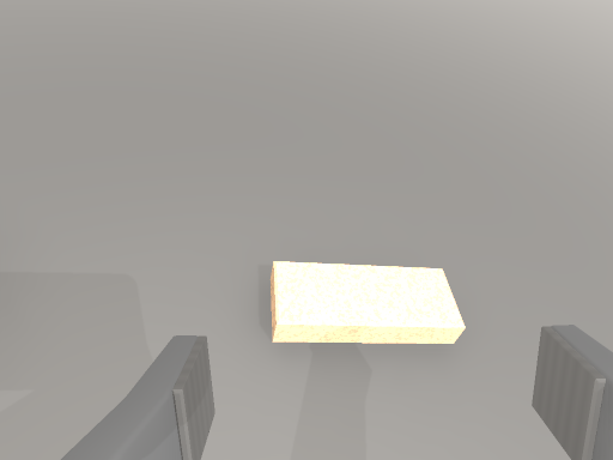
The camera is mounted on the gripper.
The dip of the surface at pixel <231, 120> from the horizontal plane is 0°.
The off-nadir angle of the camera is 46°.
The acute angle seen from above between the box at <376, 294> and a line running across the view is 5°.
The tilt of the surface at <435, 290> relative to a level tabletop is 0°.
